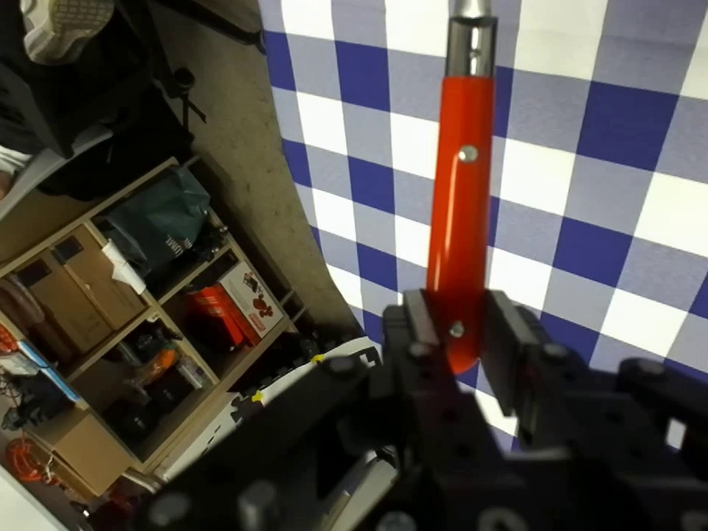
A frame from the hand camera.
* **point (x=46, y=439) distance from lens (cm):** 159.3
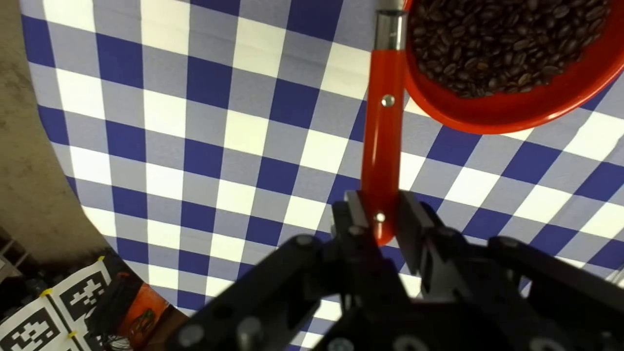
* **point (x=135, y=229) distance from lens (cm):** 46.1
